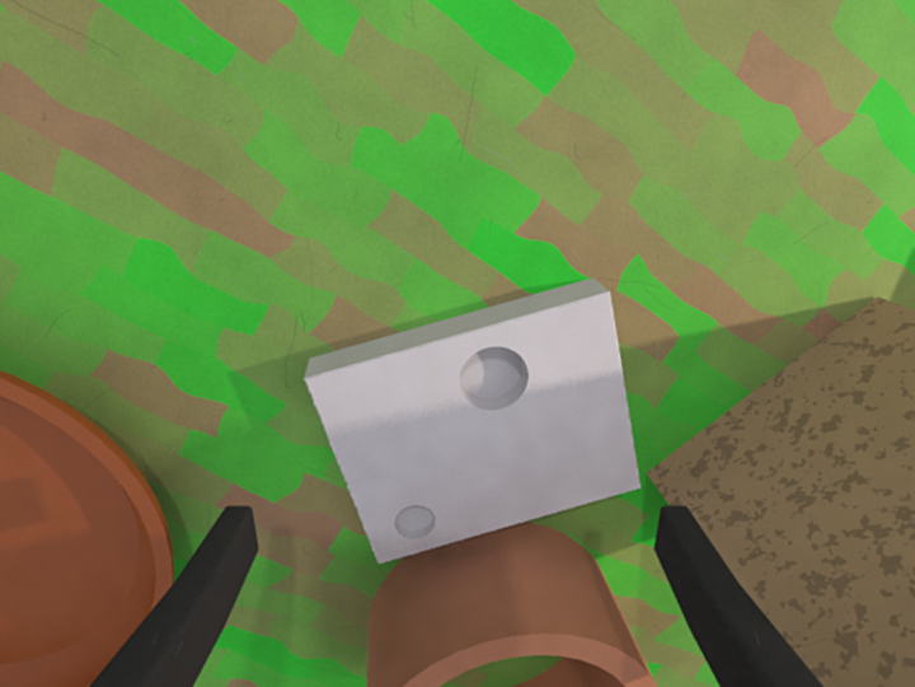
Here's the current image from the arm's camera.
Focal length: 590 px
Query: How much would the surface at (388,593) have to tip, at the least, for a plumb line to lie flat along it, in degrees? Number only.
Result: 0
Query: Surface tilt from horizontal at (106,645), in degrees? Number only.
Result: 45
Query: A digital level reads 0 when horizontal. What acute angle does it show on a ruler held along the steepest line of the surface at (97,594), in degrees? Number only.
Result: 0
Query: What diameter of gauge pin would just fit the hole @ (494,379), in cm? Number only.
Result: 2.0
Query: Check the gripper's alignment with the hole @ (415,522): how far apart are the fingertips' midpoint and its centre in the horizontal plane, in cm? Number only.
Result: 2.5
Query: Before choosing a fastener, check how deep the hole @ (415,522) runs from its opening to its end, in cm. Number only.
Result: 0.4
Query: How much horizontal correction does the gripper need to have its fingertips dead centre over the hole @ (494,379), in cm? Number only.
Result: 2.9
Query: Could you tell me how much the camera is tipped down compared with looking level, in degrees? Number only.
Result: 67
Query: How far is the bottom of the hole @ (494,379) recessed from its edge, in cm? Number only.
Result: 0.8
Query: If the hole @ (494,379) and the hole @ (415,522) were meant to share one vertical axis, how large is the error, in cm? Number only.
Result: 5.4
